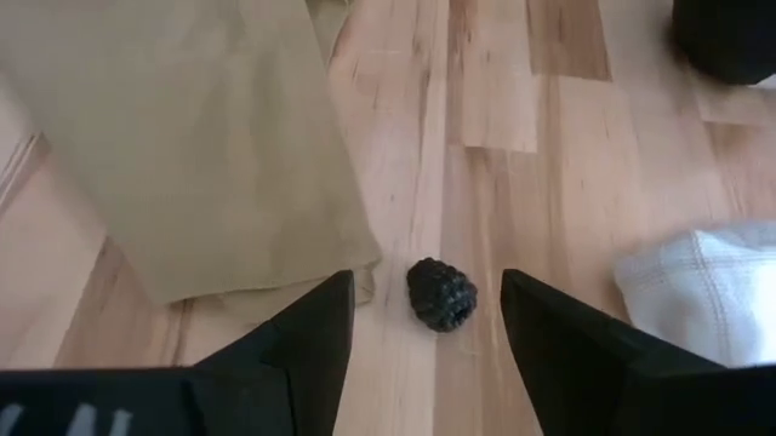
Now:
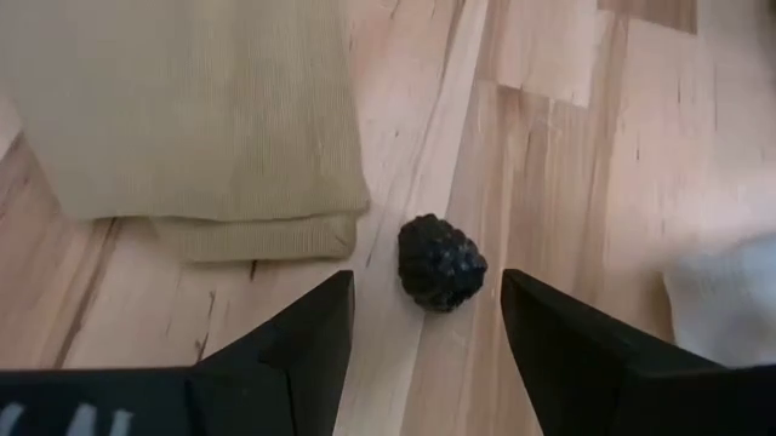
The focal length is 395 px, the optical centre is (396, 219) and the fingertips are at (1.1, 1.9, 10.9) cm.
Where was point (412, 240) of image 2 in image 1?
[417, 279]
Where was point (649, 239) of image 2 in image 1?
[602, 250]
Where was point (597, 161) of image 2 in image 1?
[551, 194]
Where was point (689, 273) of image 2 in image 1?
[629, 272]
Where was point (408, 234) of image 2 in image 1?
[413, 275]
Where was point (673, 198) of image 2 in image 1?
[615, 214]
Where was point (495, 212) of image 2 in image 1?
[478, 247]
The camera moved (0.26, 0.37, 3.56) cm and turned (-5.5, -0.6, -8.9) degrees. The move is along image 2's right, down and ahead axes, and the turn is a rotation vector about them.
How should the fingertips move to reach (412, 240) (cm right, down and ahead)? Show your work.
Match in image 1: (417, 279)
Lens distortion: small
With the camera's turn undone = (417, 279) rotated by (5.5, 0.6, 8.9) degrees = (414, 244)
Parallax in y = 244 - 240 = 4 px, too small to triangulate
Estimated depth ≈ 10.8 cm
Right of the camera = (x - centre x) · depth / focal length = (412 - 396) · 10.8 / 395 = 0.4 cm
Down from the camera = (y - centre y) · depth / focal length = (240 - 219) · 10.8 / 395 = 0.6 cm
Offset = (right, down, depth) - fingertips = (0.4, 0.6, 10.8) - (1.1, 1.9, 10.9) = (-0.7, -1.3, -0.1) cm
Between the fingers? maybe
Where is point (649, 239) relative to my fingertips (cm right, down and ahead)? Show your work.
Match in image 1: (602, 250)
Lens distortion: small
With the camera's turn undone = (602, 250) rotated by (5.5, 0.6, 8.9) degrees = (602, 244)
Parallax in x = 602 - 649 = -47 px
Pixels from centre = 602 - 396 = 206 px
Depth = (focal length · move right - pixels from centre · move ahead) / parallax = (395 · 0.26 - 206 · 3.56) / (-47) = (102.7 - 733.36) / (-47) = -630.66 / (-47) = 13.4 cm
Right of the camera = (x - centre x) · depth / focal length = (649 - 396) · 13.4 / 395 = 8.6 cm
Down from the camera = (y - centre y) · depth / focal length = (239 - 219) · 13.4 / 395 = 0.7 cm
Offset = (right, down, depth) - fingertips = (8.6, 0.7, 13.4) - (1.1, 1.9, 10.9) = (7.5, -1.2, 2.5) cm
Between the fingers? no
